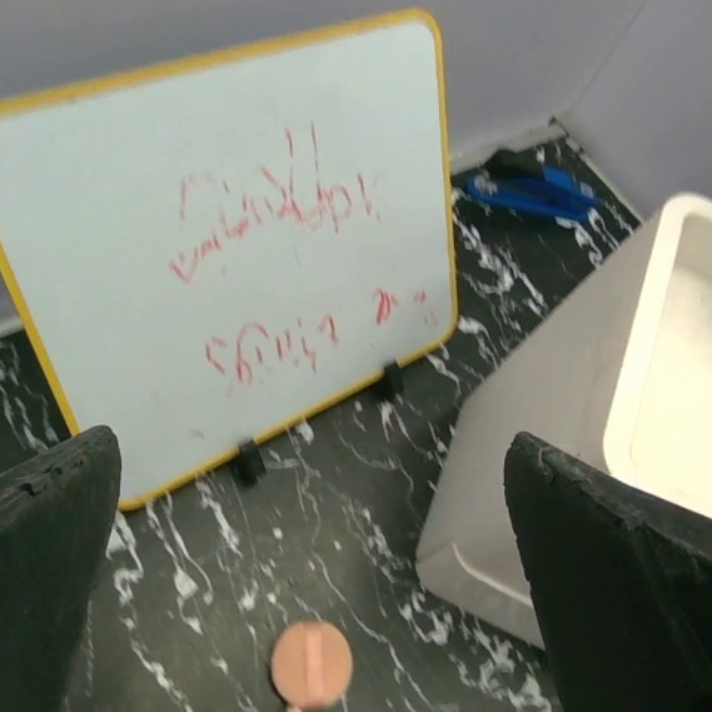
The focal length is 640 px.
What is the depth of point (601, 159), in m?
0.859
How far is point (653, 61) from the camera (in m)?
0.761
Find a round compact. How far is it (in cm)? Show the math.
Pixel: (312, 665)
Opposite edges: (270, 666), (352, 666)
Apparent size = 352 − 270 = 82 px
Real size ≈ 5.9 cm
Distance from the camera = focal length × real size ÷ apparent size = 640 × 5.9 ÷ 82 = 46.0 cm
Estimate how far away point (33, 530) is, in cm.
10.3
